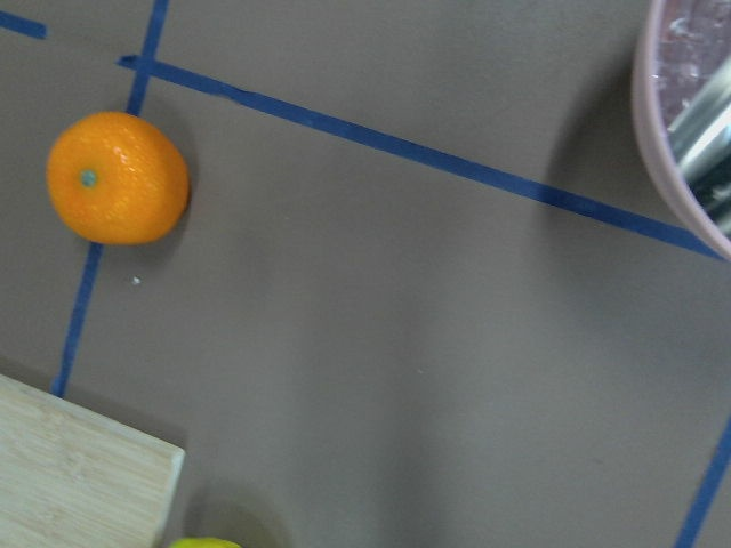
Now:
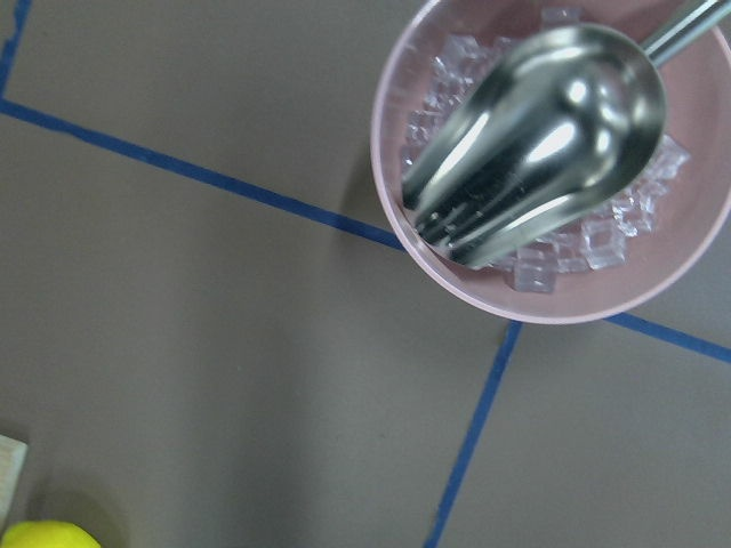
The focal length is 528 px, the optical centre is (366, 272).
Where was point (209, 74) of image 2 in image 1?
[384, 20]
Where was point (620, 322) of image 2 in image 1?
out of view
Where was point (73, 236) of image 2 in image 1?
[231, 219]
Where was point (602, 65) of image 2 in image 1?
out of view
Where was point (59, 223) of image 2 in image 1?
[216, 204]
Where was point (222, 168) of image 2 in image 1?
[399, 133]
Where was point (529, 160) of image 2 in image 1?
out of view
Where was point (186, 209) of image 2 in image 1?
[357, 184]
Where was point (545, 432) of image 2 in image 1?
out of view
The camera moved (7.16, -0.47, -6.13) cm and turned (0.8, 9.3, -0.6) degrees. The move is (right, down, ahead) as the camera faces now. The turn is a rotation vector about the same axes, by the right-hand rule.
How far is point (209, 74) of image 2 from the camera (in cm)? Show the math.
Same point in image 1: (384, 20)
Lens distortion: small
With the camera's turn undone = (384, 20) rotated by (-0.8, -9.3, 0.6) degrees = (301, 27)
Disparity in x = 301 - 209 = 92 px
Pixels from centre = 301 - 366 = -65 px
Depth = (focal length · move right - pixels from centre · move ahead) / disparity = (528 · 7.16 - (-65) · (-6.13)) / 92 = (3780.48 - 398.45) / 92 = 3382.03 / 92 = 36.8 cm
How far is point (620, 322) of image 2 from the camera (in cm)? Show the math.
Same point in image 1: out of view, so can't triangulate
Depth ≈ 38.7 cm
